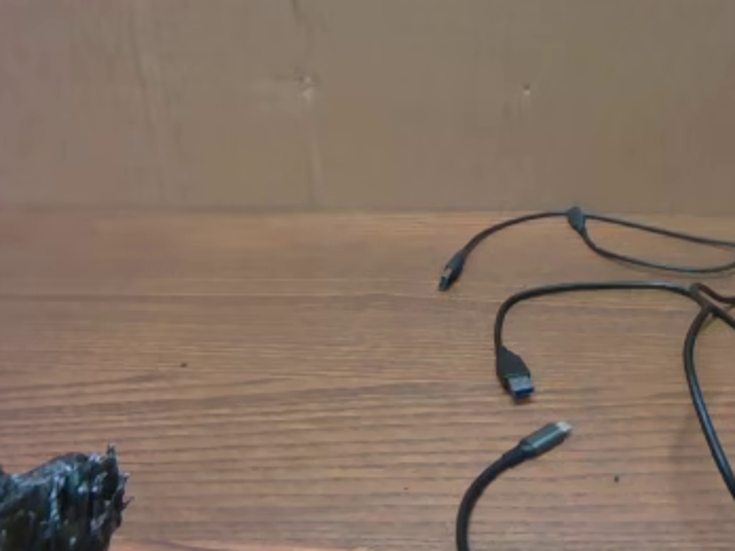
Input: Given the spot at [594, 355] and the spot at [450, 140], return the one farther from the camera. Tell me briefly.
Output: I'd go with the spot at [450, 140].
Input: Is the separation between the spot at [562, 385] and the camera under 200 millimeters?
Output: nope
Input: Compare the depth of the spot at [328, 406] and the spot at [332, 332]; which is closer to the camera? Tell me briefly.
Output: The spot at [328, 406], it seems.
